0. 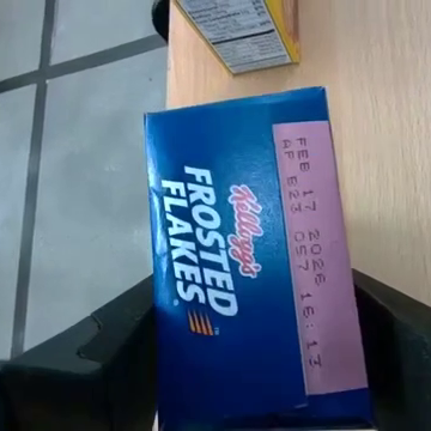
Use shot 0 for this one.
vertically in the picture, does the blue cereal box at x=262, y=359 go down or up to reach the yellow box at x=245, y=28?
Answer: up
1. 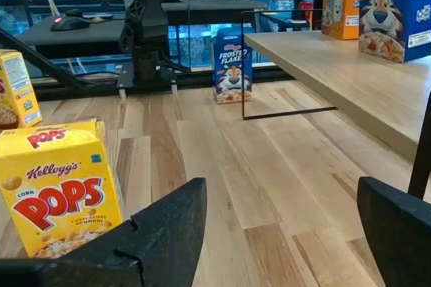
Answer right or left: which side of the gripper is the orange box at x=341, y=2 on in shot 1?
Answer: right
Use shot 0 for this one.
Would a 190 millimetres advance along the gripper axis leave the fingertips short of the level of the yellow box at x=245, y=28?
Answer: no
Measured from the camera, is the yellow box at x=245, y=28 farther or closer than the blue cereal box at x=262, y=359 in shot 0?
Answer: farther
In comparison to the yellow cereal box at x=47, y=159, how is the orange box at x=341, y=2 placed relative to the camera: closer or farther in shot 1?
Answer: farther
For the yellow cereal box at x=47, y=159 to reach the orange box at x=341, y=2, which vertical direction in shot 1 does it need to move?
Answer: up
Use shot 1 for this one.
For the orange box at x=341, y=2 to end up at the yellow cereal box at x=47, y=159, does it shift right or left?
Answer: left
